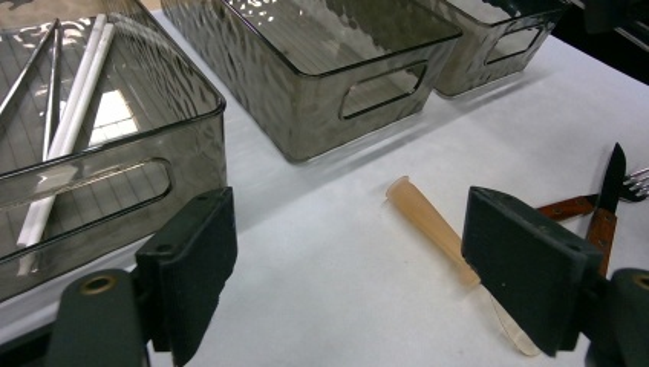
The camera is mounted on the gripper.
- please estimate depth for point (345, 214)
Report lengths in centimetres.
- Roughly 22.5 cm
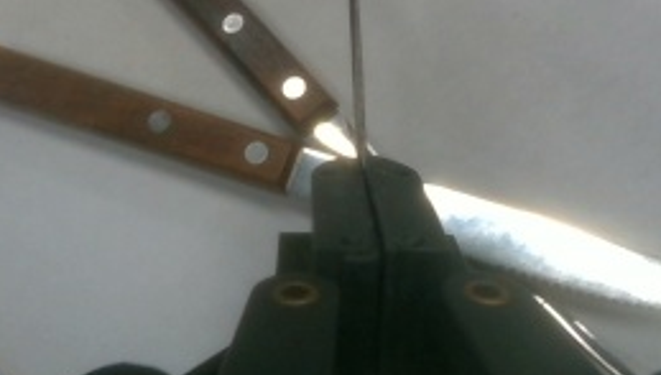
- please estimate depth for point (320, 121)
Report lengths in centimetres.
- Roughly 14.2 cm
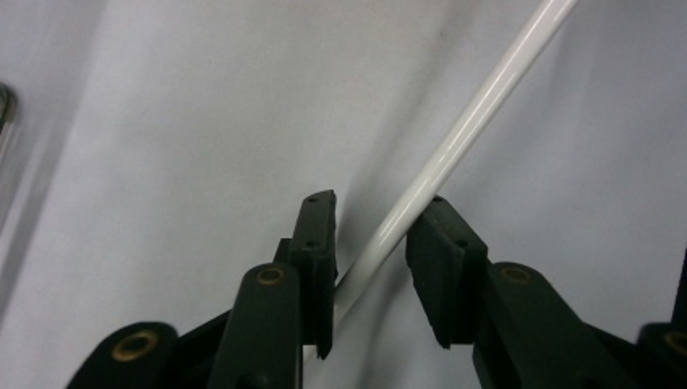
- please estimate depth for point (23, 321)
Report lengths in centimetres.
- Roughly 12.5 cm
